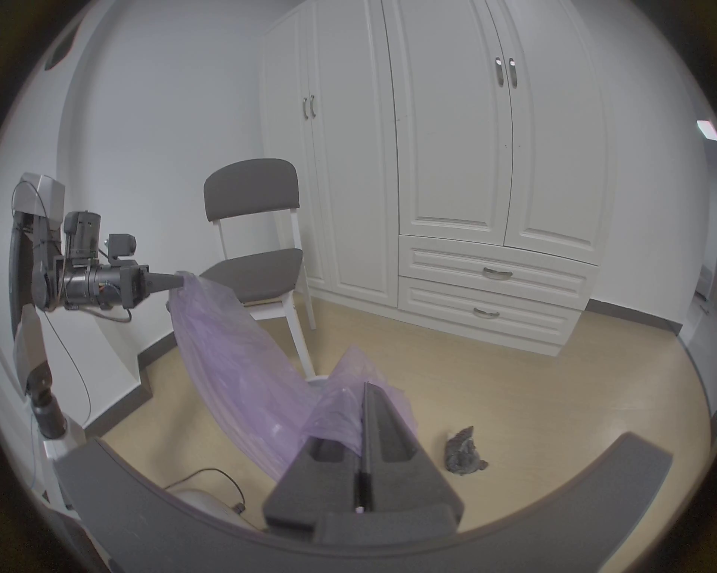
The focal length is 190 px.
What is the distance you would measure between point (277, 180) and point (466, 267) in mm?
782

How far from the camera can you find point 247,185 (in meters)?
0.61

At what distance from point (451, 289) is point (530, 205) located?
0.43 m

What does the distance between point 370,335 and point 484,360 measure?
51.8cm

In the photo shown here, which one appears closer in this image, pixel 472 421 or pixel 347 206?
pixel 472 421

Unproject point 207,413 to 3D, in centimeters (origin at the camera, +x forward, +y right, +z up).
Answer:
(52.7, -57.0, -47.5)

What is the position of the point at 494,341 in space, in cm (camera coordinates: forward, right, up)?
(74.7, 61.1, -24.7)

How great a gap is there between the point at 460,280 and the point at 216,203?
1002 mm

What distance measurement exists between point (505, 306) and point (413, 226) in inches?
19.16

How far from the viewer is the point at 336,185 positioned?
31.76 inches

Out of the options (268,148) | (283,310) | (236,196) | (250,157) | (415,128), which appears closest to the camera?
(283,310)

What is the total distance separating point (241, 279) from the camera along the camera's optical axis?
487 mm

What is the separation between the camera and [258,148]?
99.4 centimetres

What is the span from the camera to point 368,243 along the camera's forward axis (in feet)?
2.83

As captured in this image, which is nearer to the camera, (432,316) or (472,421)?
(472,421)

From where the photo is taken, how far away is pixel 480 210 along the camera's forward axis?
0.57 m

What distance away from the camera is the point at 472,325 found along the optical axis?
0.77 metres

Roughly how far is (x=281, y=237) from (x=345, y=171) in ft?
2.02

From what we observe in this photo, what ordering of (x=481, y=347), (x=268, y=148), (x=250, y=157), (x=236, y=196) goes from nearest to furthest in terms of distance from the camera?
(x=236, y=196) < (x=481, y=347) < (x=268, y=148) < (x=250, y=157)

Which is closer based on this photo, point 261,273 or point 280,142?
point 261,273

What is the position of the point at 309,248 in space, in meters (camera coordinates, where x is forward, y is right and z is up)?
(1.070, -0.283, 0.220)

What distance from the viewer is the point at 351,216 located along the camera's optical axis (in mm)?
842

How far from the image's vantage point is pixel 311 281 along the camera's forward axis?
119.0 centimetres
